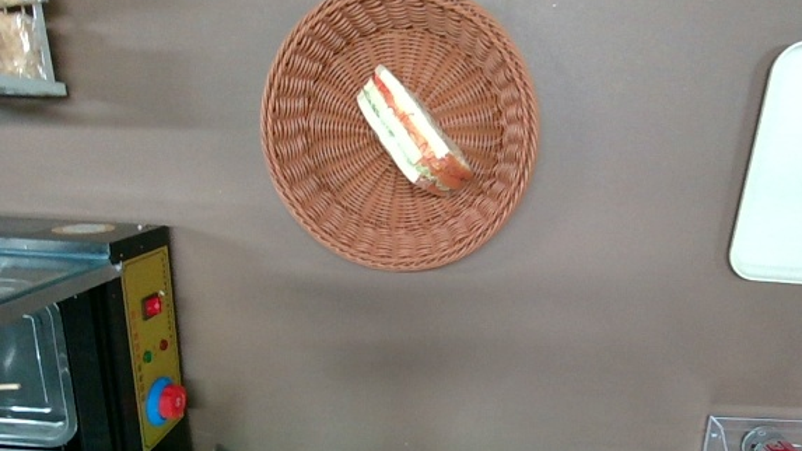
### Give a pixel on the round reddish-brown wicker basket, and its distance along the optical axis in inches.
324,189, 24.6 inches

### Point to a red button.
172,401

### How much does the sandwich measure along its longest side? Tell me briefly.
Roughly 5.7 inches.

